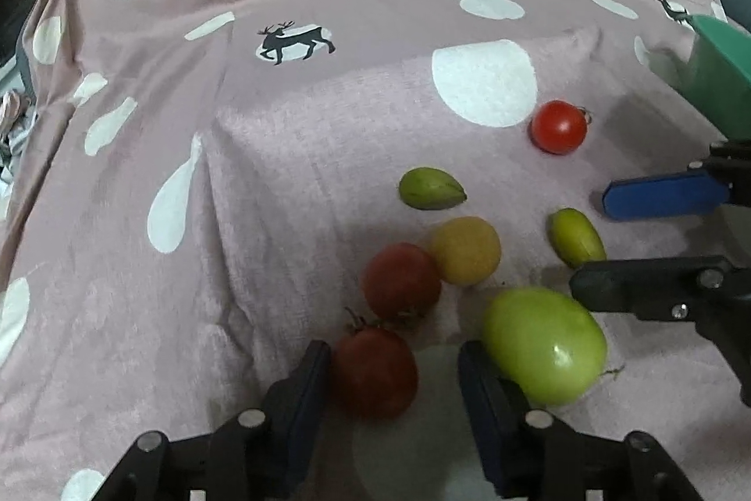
**Who's farther from the camera here, the yellow-orange fruit at pixel (465, 251) or the dark red tomato at pixel (375, 371)? Tell me briefly.**
The yellow-orange fruit is more distant.

**Depth comparison between the pink dotted cloth at pixel (294, 161) and the big green tomato at pixel (543, 345): which is farther? Tell me briefly.**
The pink dotted cloth is further.

**Tell me the distance from the camera to the bright red tomato at pixel (558, 127). Round it. Answer in a sentence.**
The bright red tomato at pixel (558, 127) sits about 16 cm away.

**need distance the pink dotted cloth at pixel (294, 161) to the big green tomato at pixel (543, 345)
Round it. Tell me briefly.**
Just about 14 cm.

